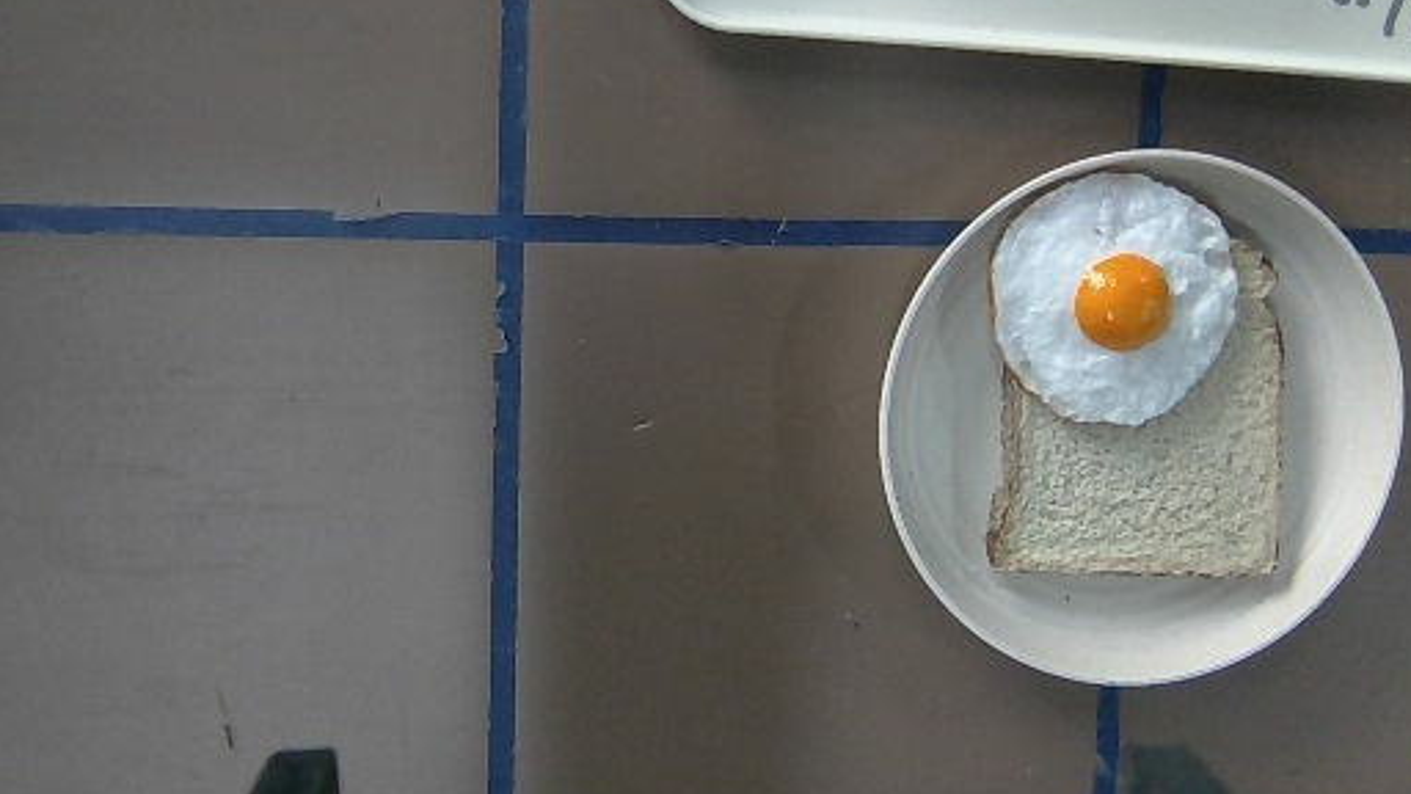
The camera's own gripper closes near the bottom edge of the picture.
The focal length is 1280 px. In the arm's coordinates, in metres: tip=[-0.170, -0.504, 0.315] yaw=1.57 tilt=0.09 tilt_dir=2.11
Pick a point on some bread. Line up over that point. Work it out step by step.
Bread: at (1172, 494)
Where the gripper would land: (591, 421)
Gap right in the image: about 0.216 m
Gap up in the image: about -0.032 m
Image right, in the arm's axes = (cos(yaw), sin(yaw)) = (cos(1.57), sin(1.57)) = (0.001, 1.000)
Image up, in the arm's axes = (-sin(yaw), cos(yaw)) = (-1.000, 0.001)
Move = gap right * image right + gap up * image up = 0.216 * (0.001, 1.000) + (-0.032) * (-1.000, 0.001) = (0.032, 0.216) m
Goal = tip + move = (-0.170, -0.504) + (0.032, 0.216) = (-0.138, -0.288) m
Distance to move = sqrt(0.032^2 + 0.216^2) = 0.218 m
Lined up already (within 0.02 m)? 0.218 >= 0.02, so no
